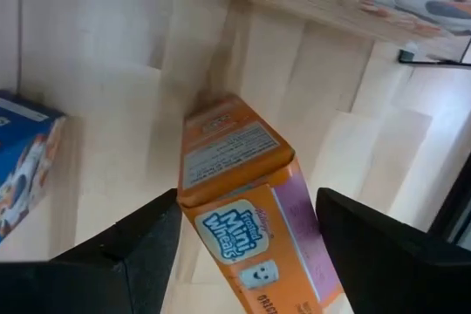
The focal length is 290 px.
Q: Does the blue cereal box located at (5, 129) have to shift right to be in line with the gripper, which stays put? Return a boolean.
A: true
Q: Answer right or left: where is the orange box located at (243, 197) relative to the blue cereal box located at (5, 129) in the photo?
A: right
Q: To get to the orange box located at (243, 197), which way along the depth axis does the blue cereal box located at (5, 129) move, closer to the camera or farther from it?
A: closer
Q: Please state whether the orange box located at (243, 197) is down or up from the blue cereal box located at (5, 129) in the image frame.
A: down
